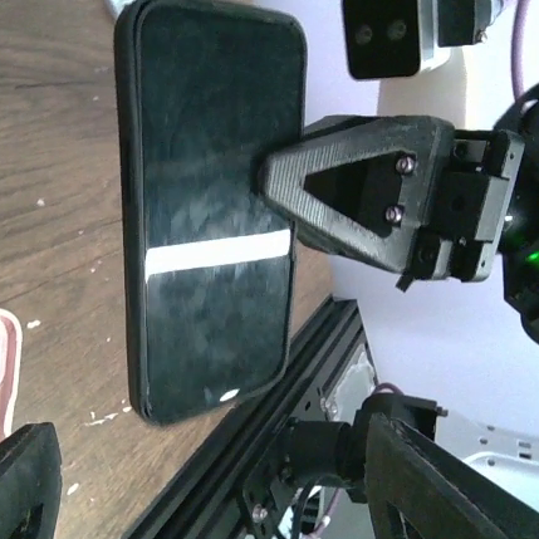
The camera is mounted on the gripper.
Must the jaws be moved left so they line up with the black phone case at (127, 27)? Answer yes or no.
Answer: yes
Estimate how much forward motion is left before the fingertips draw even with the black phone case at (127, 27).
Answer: 9.0 cm
